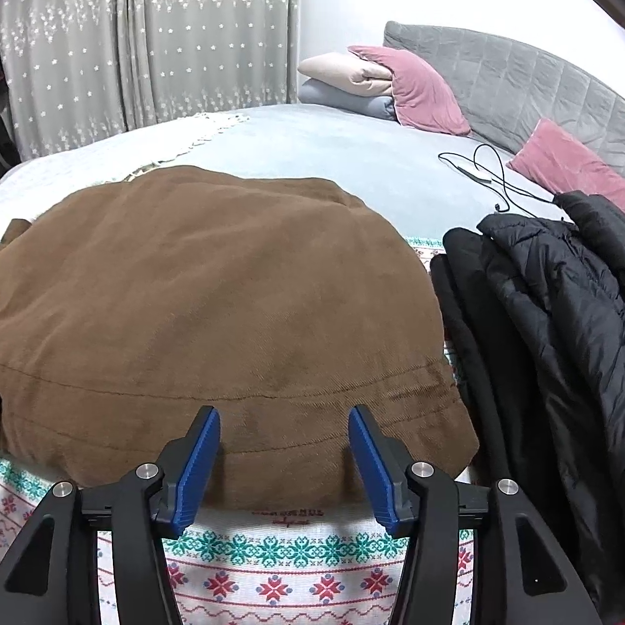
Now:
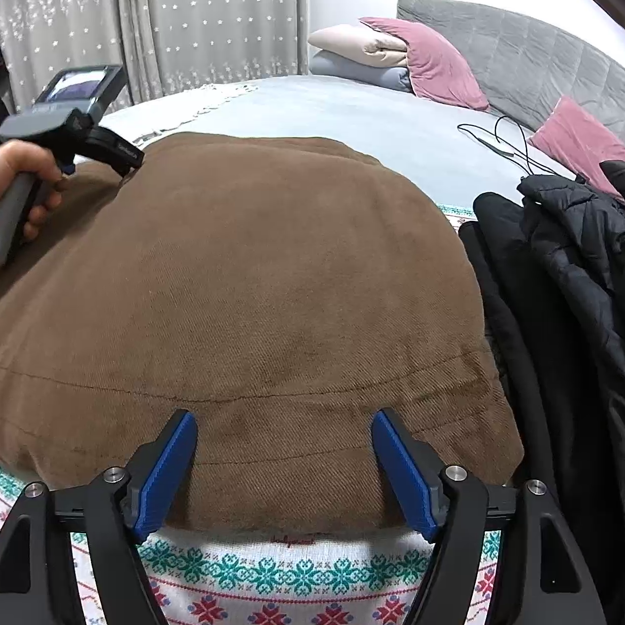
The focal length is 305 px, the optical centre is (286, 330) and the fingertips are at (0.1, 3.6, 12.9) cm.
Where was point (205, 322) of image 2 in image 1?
[218, 339]
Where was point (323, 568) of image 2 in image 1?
[316, 543]
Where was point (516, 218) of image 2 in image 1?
[478, 251]
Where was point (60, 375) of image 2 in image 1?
[90, 384]
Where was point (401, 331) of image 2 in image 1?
[377, 346]
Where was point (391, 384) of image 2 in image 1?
[370, 386]
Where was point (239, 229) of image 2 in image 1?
[245, 263]
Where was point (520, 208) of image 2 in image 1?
[480, 243]
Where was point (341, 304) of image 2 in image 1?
[329, 325]
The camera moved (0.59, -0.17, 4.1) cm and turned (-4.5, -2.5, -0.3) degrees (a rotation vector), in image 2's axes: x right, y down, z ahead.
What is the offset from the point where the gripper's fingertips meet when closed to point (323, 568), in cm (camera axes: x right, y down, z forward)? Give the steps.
Match in image 1: (316, 543)
Lens distortion: too large to triangulate
Depth ≈ 11.2 cm
Right of the camera ≈ 1.7 cm
Down from the camera ≈ 11.3 cm
From the fingertips = (right, down, depth) - fingertips = (1.7, 11.3, 11.2) - (0.1, 3.6, 12.9) = (1.6, 7.7, -1.7) cm
Between the fingers? no
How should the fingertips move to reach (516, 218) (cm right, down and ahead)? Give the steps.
Match in image 1: (478, 251)
Lens distortion: too large to triangulate
Depth ≈ 17.7 cm
Right of the camera ≈ 18.1 cm
Down from the camera ≈ -8.9 cm
From the fingertips = (right, down, depth) - fingertips = (18.1, -8.9, 17.7) - (0.1, 3.6, 12.9) = (18.0, -12.5, 4.8) cm
Between the fingers? no
